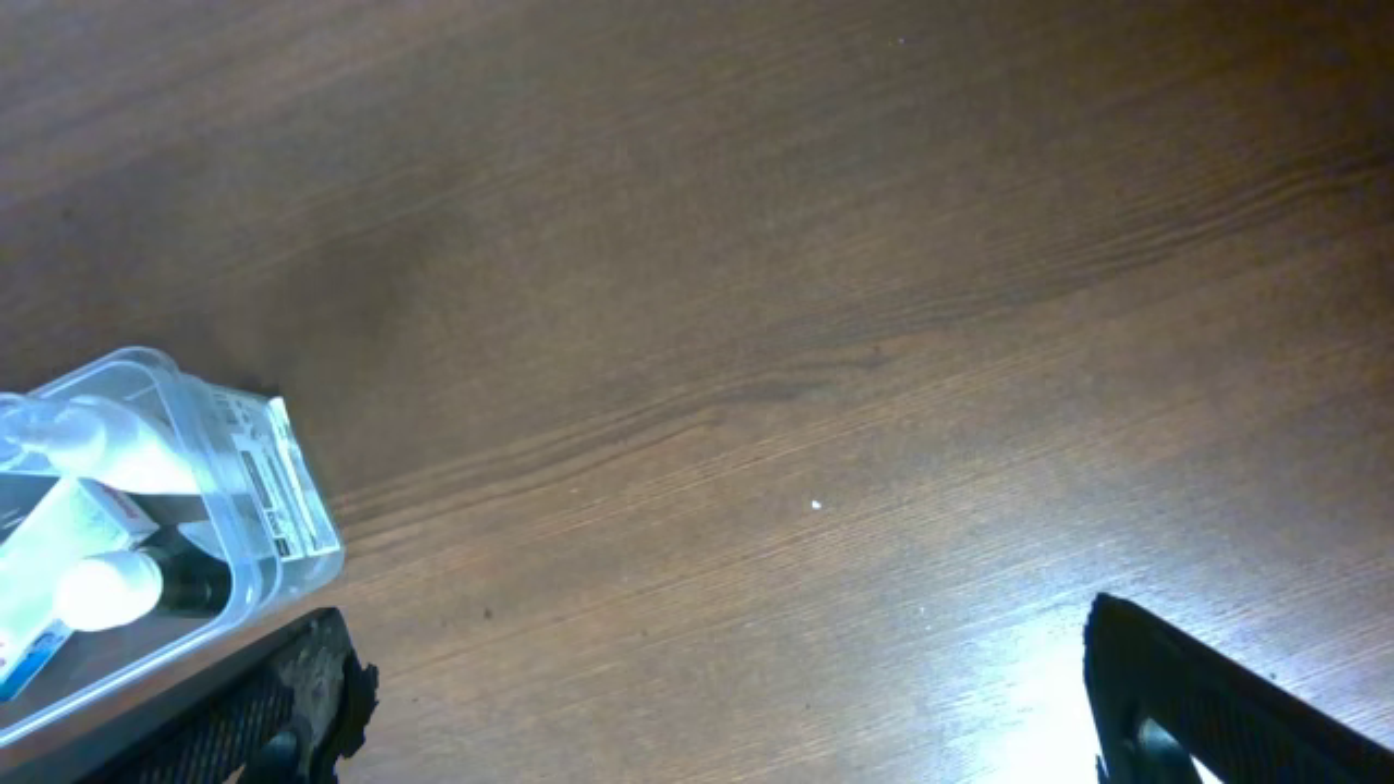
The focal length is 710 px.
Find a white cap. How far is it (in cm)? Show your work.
Location: (109, 589)
Edge pixels: (99, 556), (116, 626)
Apparent size = sqrt((116 - 99)^2 + (626 - 556)^2) = 72 px
True size ≈ 3.0 cm
Depth = focal length * true size / apparent size = 710 * 3.0 / 72 = 29.6 cm
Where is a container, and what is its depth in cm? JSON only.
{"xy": [258, 504], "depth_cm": 33.4}
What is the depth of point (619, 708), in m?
0.379
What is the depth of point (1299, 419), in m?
0.377
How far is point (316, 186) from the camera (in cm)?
42.1
